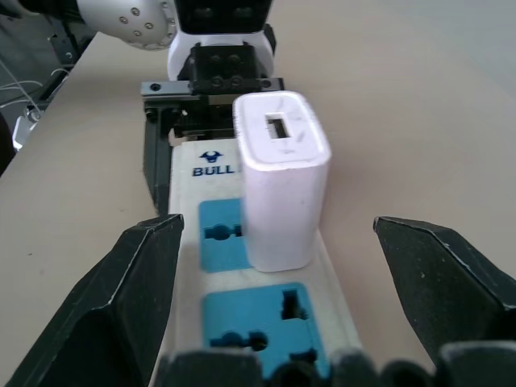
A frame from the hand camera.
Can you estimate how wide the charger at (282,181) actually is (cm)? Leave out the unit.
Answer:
2.5
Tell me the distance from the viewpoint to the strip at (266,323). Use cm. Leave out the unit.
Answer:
10.0
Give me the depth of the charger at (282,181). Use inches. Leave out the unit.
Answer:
3.7
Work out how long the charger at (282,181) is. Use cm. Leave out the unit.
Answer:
6.5
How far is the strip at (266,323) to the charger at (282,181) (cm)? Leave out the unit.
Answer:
4.5
